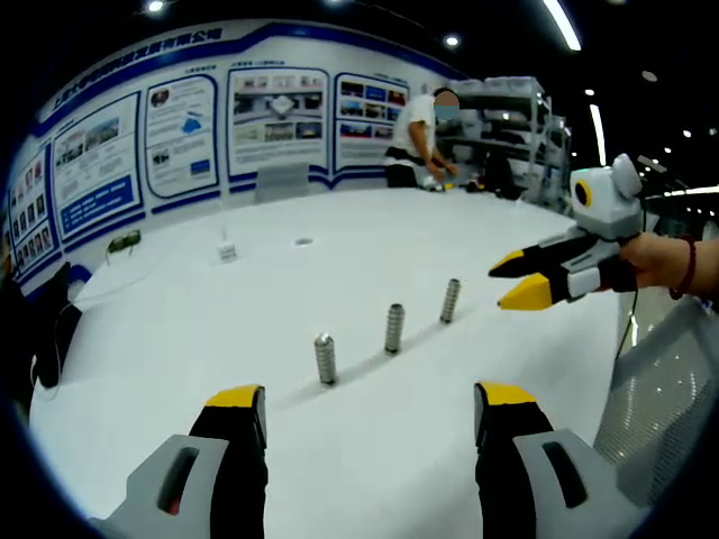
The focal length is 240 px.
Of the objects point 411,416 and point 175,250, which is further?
point 175,250

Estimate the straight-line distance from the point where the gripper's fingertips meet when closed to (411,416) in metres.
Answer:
0.09

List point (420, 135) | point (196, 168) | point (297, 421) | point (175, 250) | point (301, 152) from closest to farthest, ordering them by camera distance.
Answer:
point (297, 421), point (175, 250), point (420, 135), point (196, 168), point (301, 152)

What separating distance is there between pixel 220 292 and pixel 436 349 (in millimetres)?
326

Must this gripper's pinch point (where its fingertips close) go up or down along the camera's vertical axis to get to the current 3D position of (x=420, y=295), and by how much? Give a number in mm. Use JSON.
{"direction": "up", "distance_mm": 29}

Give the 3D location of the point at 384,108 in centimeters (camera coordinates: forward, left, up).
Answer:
(217.3, -21.2, 186.0)

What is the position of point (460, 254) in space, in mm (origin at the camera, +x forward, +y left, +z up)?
(479, -201, 45)

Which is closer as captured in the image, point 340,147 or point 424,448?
point 424,448

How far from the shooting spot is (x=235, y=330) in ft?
0.85

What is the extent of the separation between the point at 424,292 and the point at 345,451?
0.819 feet

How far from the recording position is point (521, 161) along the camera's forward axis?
281.6cm

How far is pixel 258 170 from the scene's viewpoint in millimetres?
1616

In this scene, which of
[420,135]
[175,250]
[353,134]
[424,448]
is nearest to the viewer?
[424,448]

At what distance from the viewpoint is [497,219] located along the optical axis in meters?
0.80

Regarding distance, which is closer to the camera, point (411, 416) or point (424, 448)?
point (424, 448)

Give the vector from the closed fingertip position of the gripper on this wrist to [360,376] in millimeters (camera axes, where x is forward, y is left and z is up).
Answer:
(98, 9, -38)

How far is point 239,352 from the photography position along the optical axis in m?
0.23

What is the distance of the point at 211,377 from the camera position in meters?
0.19

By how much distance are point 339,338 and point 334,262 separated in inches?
7.81

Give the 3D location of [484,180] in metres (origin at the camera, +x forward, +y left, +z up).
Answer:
(1.707, -0.998, 0.800)

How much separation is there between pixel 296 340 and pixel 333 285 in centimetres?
12.4

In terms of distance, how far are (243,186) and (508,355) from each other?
2.21m

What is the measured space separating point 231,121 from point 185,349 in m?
2.09

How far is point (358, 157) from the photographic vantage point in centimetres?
231.9

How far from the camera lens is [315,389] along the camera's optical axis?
199mm

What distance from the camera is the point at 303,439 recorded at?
152mm

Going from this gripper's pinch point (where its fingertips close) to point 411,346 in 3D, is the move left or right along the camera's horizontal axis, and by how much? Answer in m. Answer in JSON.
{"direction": "right", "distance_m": 0.047}
